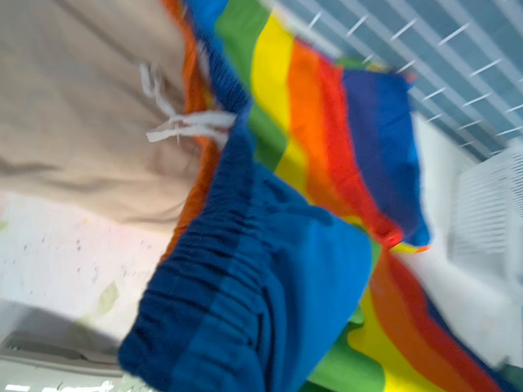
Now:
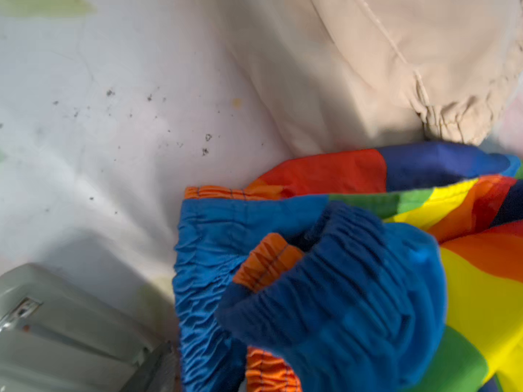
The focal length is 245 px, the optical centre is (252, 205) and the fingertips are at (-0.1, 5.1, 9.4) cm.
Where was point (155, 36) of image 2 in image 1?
[37, 217]
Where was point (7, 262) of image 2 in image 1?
[2, 335]
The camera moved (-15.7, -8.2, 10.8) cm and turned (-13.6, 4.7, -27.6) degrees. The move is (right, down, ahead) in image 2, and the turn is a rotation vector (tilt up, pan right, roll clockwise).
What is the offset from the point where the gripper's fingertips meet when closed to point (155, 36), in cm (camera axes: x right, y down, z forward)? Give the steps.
In image 1: (37, 217)
Lens distortion: small
Corrected for the turn = (37, 217) rotated by (13.6, -4.7, 27.6) degrees = (19, 35)
Disparity in x = 19 − 155 = -136 px
Pixels from centre = 19 − 252 = -233 px
Depth = (focal length × move right − pixels from centre × move ahead) ÷ disparity = (245 × (-15.7) − (-233) × 10.8) ÷ (-136) = (-3846.5 − (-2516.4)) ÷ (-136) = -1330.1 ÷ (-136) = 9.8 cm
Right of the camera ≈ -3.9 cm
Down from the camera ≈ -6.4 cm
From the fingertips = (right, down, depth) − fingertips = (-3.9, -6.4, 9.8) − (-0.1, 5.1, 9.4) = (-3.8, -11.5, 0.4) cm
If I closed now, would that point be between the fingertips? no
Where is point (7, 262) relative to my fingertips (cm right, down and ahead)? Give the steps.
In image 1: (2, 335)
Lens distortion: small, but non-square pixels can throw off triangulation
Estimated depth ≈ 9.5 cm
Right of the camera ≈ -9.5 cm
Down from the camera ≈ 2.0 cm
From the fingertips = (right, down, depth) − fingertips = (-9.5, 2.0, 9.5) − (-0.1, 5.1, 9.4) = (-9.4, -3.1, 0.1) cm
If I closed now, would that point be between the fingertips? no
